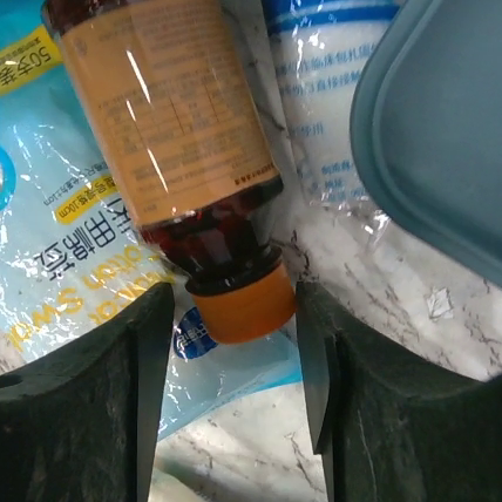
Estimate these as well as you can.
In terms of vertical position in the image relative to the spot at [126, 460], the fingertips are further up.
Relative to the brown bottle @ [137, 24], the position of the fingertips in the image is lower.
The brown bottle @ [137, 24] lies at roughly 10.1 cm from the camera.
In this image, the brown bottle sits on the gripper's left.
